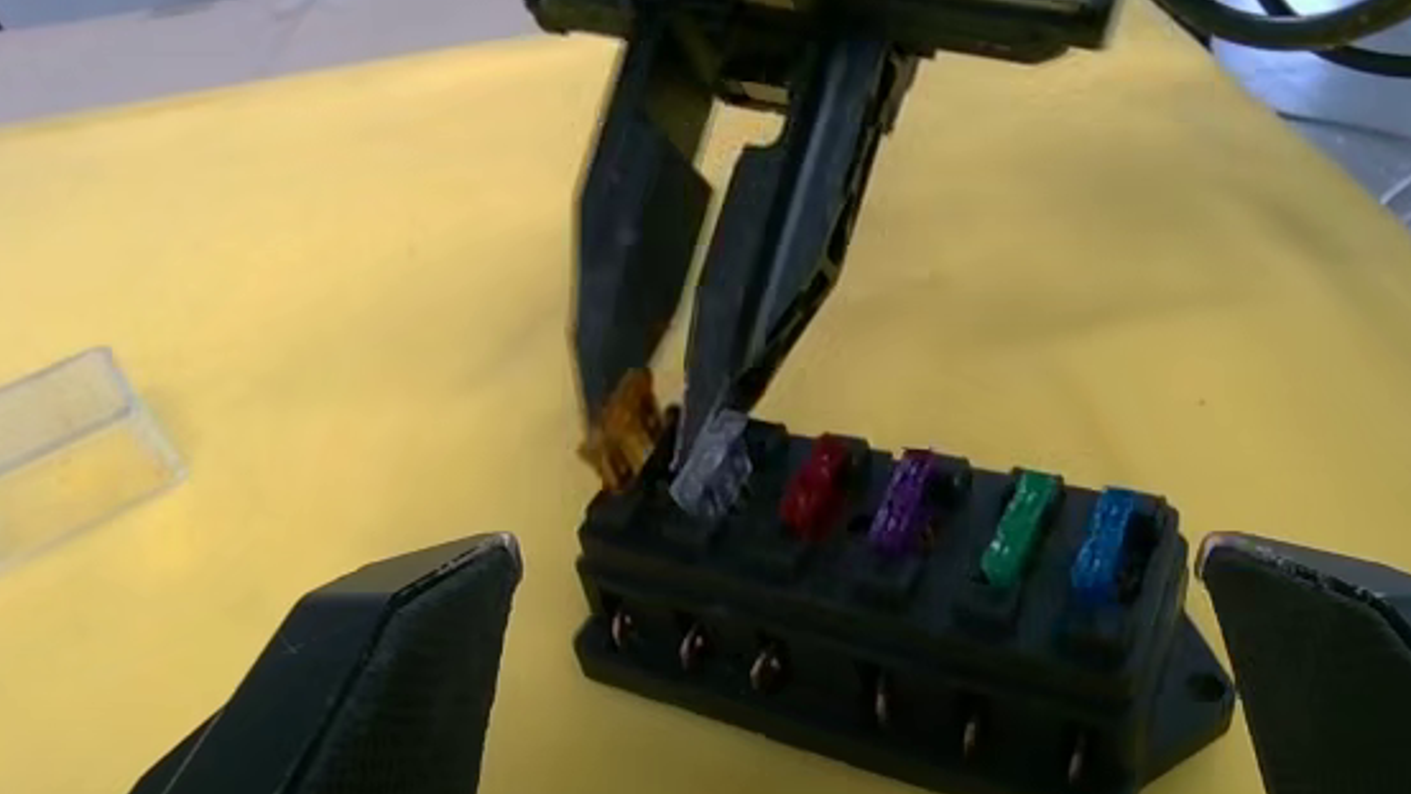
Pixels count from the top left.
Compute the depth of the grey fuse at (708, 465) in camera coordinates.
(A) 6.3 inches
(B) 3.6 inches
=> A
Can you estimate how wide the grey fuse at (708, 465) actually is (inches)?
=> 0.4 inches
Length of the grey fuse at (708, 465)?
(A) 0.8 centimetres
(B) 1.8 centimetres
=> B
